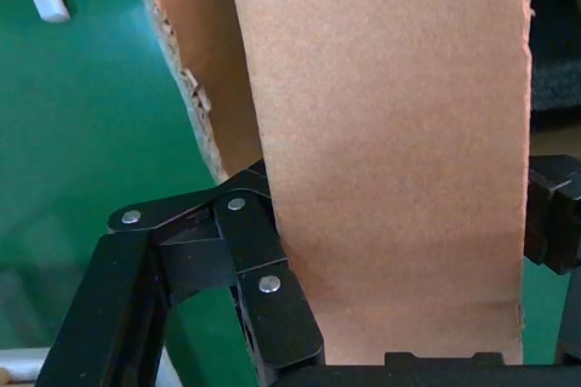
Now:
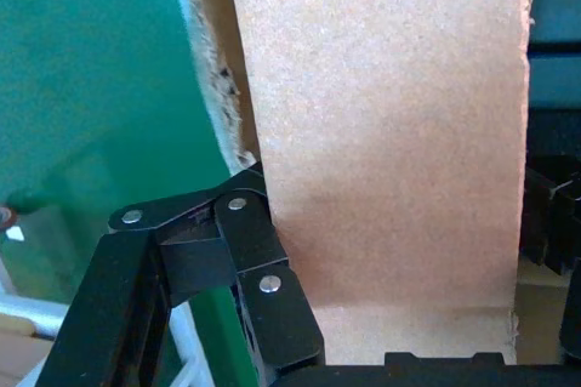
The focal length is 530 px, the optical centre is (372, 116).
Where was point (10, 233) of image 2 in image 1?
out of view
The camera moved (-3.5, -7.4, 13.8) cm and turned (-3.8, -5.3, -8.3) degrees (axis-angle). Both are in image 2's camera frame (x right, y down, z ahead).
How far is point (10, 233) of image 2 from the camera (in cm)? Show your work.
Match in image 1: out of view, so can't triangulate
Depth by eye ~ 182.7 cm
